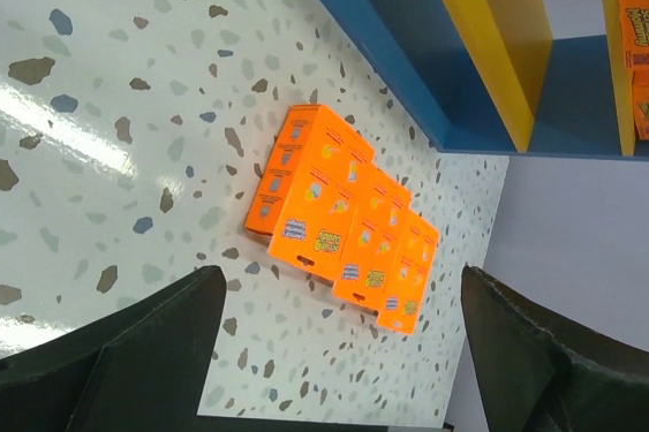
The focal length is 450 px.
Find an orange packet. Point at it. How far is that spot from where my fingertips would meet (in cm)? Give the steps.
Where the fingertips would meet: pixel (341, 275), depth ≈ 14.8 cm
Orange packet: pixel (375, 236), depth ≈ 52.3 cm
Forward = object depth - fingertip depth = 52.3 - 14.8 = 37.5 cm
Right of the fingertips ≈ 1.9 cm
Down from the fingertips ≈ 1.7 cm
Distance = sqrt(forward^2 + right^2 + down^2) = sqrt(37.5^2 + 1.9^2 + 1.7^2) = 37.6 cm
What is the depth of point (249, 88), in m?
0.409
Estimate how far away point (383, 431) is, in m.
0.667
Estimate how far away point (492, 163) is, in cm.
92.6
